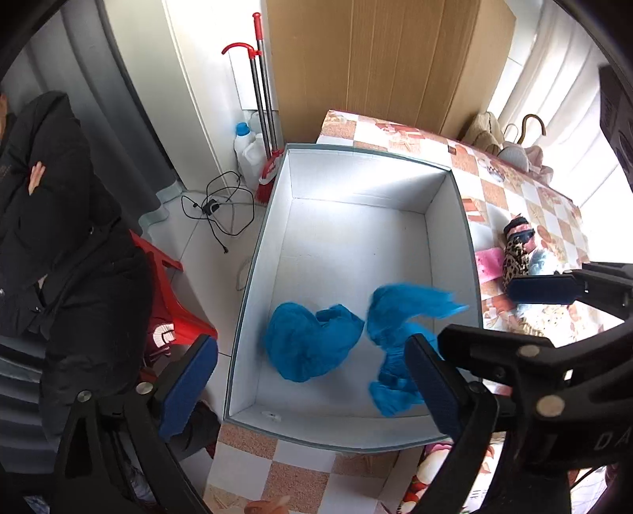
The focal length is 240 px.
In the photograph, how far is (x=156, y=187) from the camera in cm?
91.6

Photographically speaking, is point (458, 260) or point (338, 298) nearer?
point (458, 260)

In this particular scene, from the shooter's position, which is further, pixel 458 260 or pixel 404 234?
pixel 404 234

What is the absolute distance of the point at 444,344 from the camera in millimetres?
87

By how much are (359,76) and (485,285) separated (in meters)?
0.62

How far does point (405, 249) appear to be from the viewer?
301 mm

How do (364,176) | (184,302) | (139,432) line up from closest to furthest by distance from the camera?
1. (139,432)
2. (364,176)
3. (184,302)

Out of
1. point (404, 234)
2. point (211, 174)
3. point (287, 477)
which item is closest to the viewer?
point (287, 477)

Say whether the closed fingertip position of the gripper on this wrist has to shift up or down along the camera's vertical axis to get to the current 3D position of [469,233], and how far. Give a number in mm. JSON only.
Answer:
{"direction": "up", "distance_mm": 71}

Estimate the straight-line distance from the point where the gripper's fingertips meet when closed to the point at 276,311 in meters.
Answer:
0.10

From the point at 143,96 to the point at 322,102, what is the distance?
26.38 inches

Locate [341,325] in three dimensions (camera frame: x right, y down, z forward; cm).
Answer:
(2.5, 4.6, 19.5)

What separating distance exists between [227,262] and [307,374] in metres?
0.80

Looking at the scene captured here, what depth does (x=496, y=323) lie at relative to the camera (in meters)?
0.26

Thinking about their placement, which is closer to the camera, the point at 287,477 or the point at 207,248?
the point at 287,477

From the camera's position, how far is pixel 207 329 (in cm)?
75.2

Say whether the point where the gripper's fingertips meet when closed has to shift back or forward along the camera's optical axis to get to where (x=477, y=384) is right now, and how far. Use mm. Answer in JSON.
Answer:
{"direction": "back", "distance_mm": 65}

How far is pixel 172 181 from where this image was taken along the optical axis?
97.0cm

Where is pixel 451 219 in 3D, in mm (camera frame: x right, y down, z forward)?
(160, -57, 239)

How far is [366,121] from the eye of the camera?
41.2 centimetres

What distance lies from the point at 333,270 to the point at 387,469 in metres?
0.25

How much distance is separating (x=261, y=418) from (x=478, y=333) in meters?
0.17

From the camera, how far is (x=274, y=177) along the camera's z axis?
2.710ft

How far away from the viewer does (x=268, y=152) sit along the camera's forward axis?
0.81 meters

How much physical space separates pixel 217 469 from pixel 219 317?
675 millimetres

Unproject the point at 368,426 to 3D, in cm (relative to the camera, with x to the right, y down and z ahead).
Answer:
(5.4, 14.5, 18.7)

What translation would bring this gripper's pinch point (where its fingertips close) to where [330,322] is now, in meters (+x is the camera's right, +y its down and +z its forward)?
(0.018, 0.011, 0.073)
